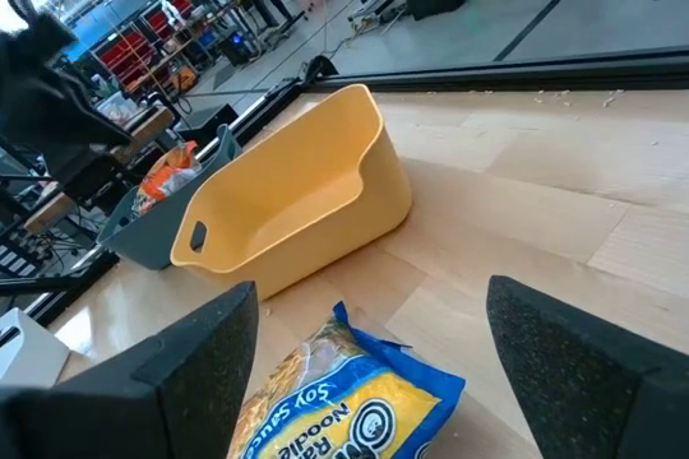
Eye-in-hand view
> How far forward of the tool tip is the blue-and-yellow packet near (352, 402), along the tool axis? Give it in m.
0.061 metres
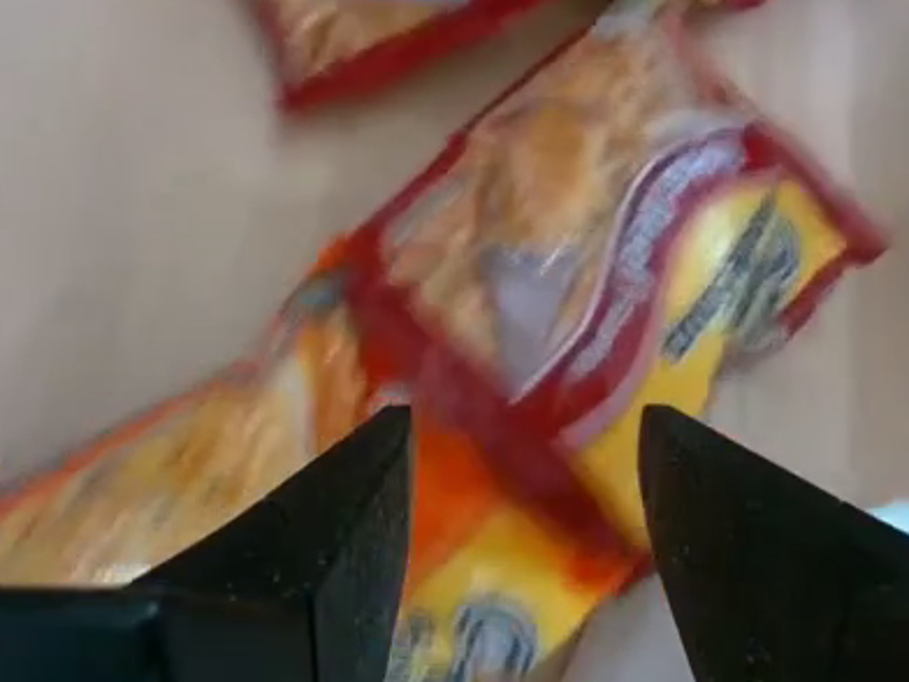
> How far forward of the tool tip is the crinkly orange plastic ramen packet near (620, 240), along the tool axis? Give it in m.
0.082 metres
